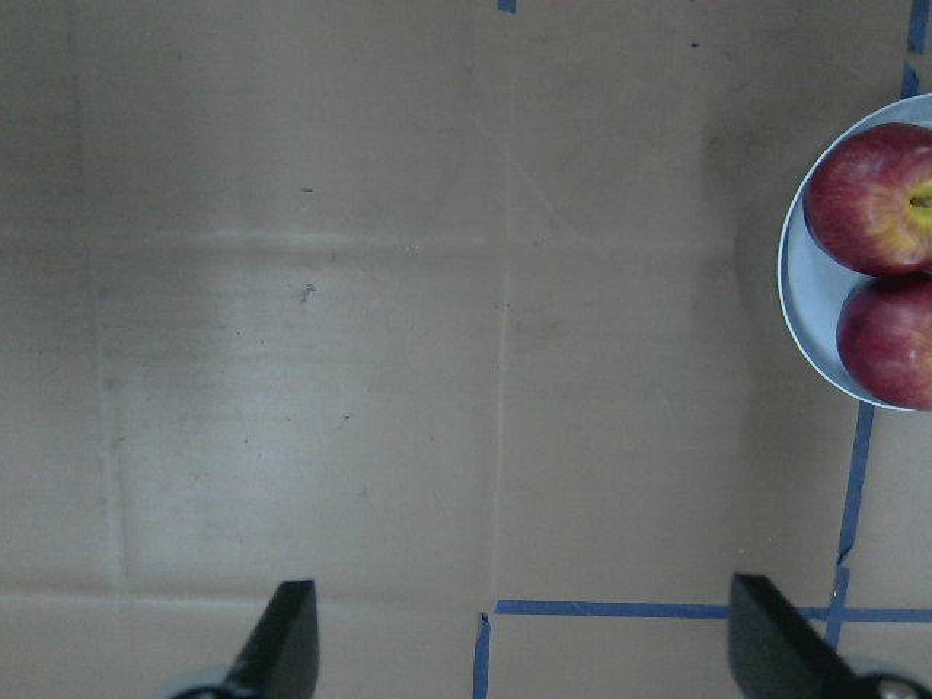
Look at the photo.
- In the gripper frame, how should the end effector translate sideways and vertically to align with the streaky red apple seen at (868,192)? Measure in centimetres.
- right 18.2 centimetres, up 11.7 centimetres
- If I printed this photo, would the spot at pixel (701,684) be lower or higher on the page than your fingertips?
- lower
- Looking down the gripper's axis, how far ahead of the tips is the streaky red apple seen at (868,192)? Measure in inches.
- about 7.2 inches
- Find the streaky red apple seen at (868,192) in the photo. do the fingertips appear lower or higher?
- lower
